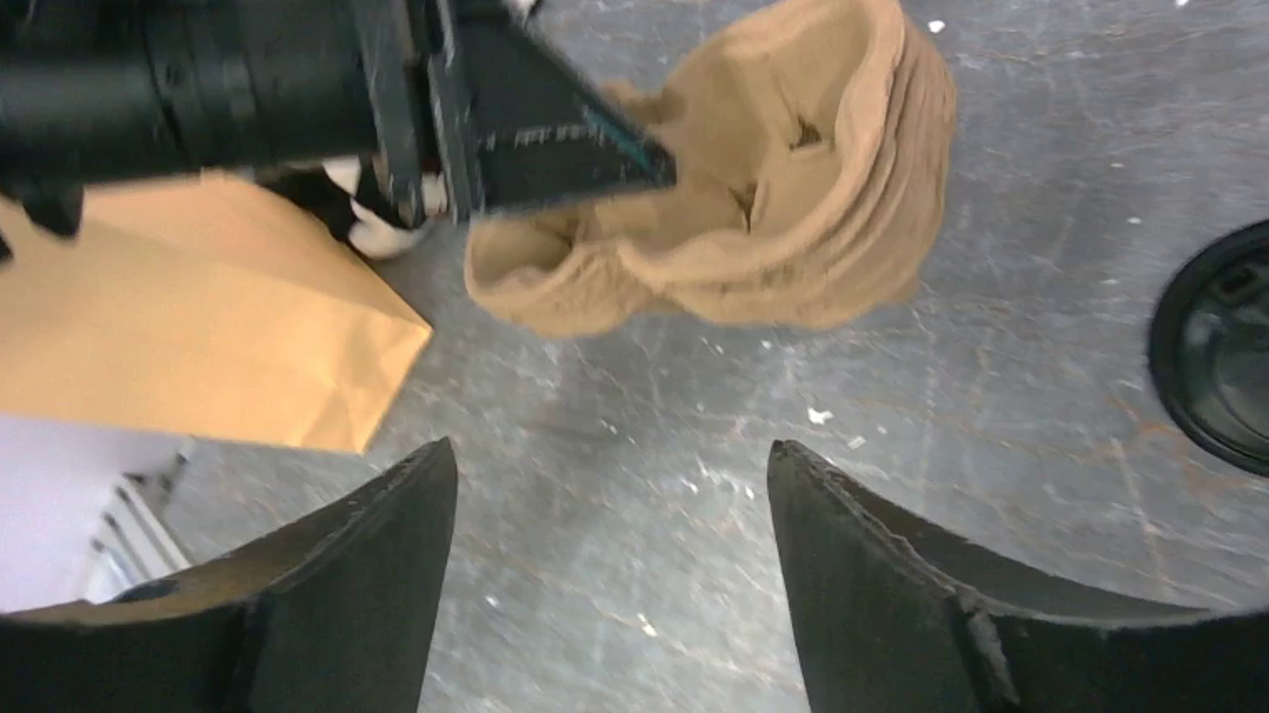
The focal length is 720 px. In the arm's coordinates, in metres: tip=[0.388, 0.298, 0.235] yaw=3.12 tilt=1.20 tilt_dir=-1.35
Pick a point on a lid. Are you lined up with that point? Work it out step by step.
Lid: pixel (1249, 347)
Spot straight below the gripper: (864, 508)
Error right in the picture ≈ 0.145 m
Error up in the picture ≈ 0.051 m
Picture right, in the arm's axes = (cos(yaw), sin(yaw)) = (cos(3.12), sin(3.12)) = (-1.000, 0.022)
Picture up, in the arm's axes = (-sin(yaw), cos(yaw)) = (-0.022, -1.000)
Move = error right × picture right + error up × picture up = 0.145 × (-1.000, 0.022) + 0.051 × (-0.022, -1.000) = (-0.146, -0.048) m
Target = tip + move = (0.388, 0.298) + (-0.146, -0.048) = (0.242, 0.250) m
Distance to move = √((-0.146)² + (-0.048)²) = 0.154 m
Lined up (within 0.02 m)? 0.154 ≥ 0.02, so no
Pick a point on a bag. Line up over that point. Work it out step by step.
Bag: pixel (132, 322)
Spot straight below the gripper: (864, 508)
Error right in the picture ≈ -0.308 m
Error up in the picture ≈ 0.090 m
Picture right, in the arm's axes = (cos(yaw), sin(yaw)) = (cos(3.12), sin(3.12)) = (-1.000, 0.022)
Picture up, in the arm's axes = (-sin(yaw), cos(yaw)) = (-0.022, -1.000)
Move = error right × picture right + error up × picture up = -0.308 × (-1.000, 0.022) + 0.090 × (-0.022, -1.000) = (0.306, -0.097) m
Target = tip + move = (0.388, 0.298) + (0.306, -0.097) = (0.694, 0.201) m
Distance to move = √(0.306² + (-0.097)²) = 0.321 m
Lined up before moving (within 0.02 m)? 0.321 ≥ 0.02, so no
